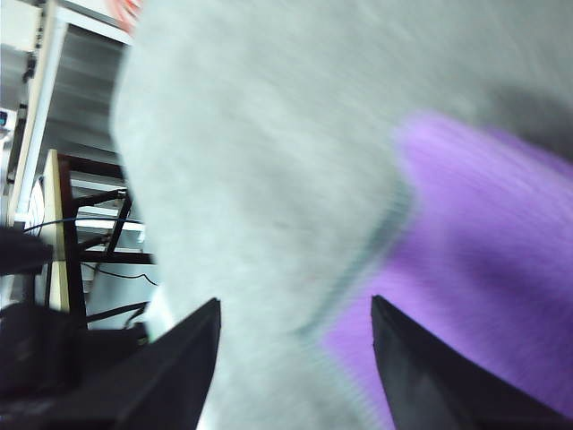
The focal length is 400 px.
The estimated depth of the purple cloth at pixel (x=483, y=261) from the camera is 14.1 centimetres.
